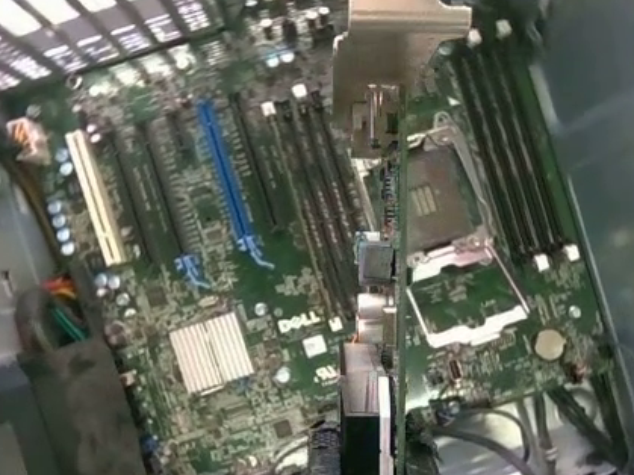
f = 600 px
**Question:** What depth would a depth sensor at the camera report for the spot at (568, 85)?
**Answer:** around 34.6 cm

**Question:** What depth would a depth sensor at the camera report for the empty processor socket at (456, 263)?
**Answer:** around 37.1 cm

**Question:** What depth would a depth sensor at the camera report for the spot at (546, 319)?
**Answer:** around 38.1 cm

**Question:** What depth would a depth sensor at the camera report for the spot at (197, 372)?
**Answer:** around 37.4 cm

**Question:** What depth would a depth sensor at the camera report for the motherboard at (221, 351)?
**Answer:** around 37.3 cm

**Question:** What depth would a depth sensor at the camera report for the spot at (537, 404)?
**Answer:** around 39.0 cm

